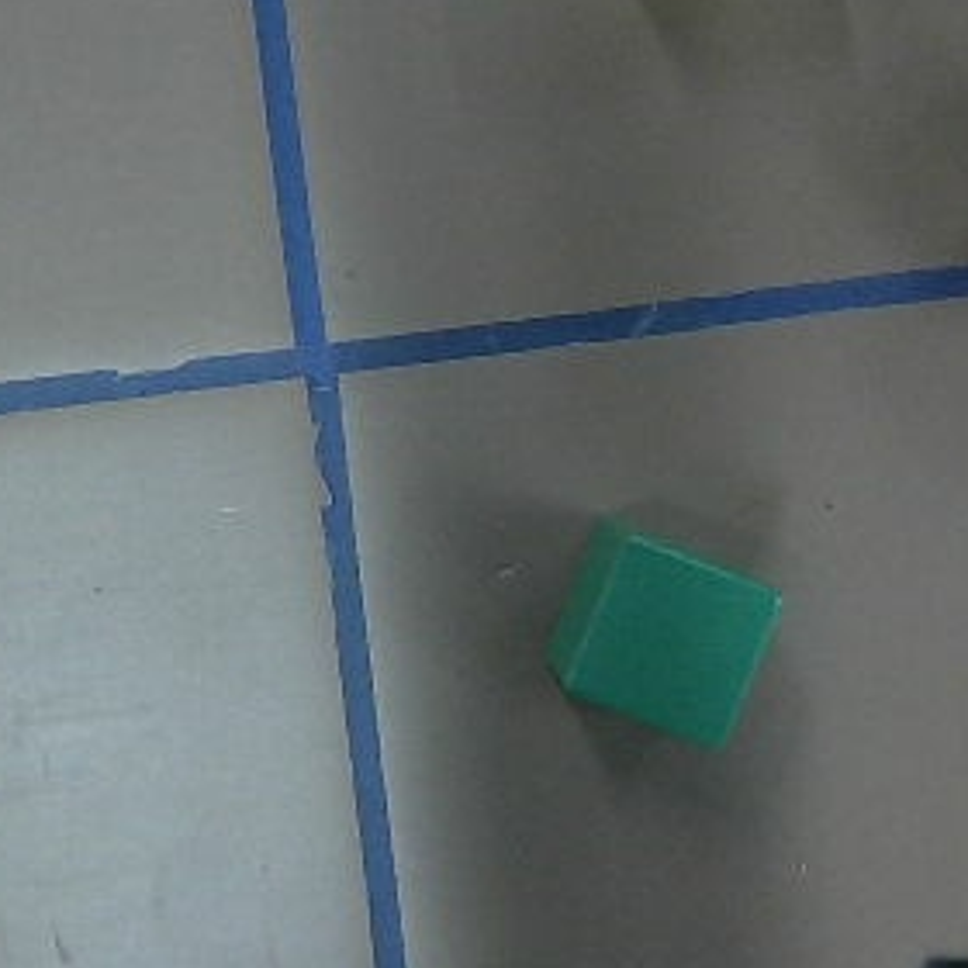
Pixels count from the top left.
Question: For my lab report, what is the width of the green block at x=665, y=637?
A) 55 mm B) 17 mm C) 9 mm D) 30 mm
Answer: A

